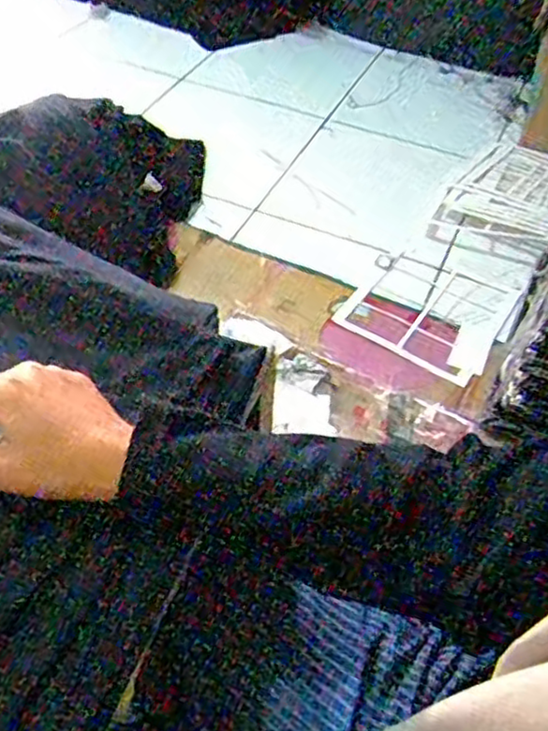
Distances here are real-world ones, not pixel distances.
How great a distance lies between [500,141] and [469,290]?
1.451 ft

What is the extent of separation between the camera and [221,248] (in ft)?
3.353

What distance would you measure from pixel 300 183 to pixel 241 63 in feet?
1.347

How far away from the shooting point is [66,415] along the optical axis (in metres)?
0.386

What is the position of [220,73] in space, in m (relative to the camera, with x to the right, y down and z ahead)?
(-0.105, -0.575, 1.364)

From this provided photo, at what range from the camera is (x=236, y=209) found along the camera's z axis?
1091 millimetres

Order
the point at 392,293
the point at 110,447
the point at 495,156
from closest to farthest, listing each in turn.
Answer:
1. the point at 110,447
2. the point at 392,293
3. the point at 495,156

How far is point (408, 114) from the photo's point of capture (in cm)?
133.4

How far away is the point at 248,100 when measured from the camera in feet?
4.493

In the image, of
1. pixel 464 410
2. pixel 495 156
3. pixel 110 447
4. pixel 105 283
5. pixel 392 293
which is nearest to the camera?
pixel 110 447

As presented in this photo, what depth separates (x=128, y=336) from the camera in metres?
0.481

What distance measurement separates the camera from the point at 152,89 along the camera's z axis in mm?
1403

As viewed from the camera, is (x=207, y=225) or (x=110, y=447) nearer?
(x=110, y=447)

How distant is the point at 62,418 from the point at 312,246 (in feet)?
2.356

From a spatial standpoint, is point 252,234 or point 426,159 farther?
point 426,159

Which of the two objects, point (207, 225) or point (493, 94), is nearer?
point (207, 225)

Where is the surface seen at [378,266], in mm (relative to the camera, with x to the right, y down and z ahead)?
(156, -147, 1024)

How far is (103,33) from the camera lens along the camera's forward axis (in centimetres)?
148.4

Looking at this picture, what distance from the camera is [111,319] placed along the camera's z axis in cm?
48.6

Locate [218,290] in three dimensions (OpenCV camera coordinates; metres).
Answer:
(-0.076, -0.103, 0.950)

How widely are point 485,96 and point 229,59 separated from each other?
51.9 cm

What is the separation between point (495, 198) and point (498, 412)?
17.65 inches

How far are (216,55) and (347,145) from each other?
1.046 ft
